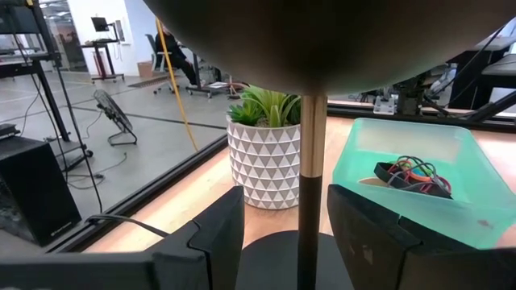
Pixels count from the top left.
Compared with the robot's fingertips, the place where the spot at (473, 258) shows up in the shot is lower.
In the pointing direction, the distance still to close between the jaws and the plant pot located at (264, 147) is 21.7 cm.
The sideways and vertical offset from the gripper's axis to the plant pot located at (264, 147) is 0.6 cm left and 5.8 cm down.
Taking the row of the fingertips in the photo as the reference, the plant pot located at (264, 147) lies above it.
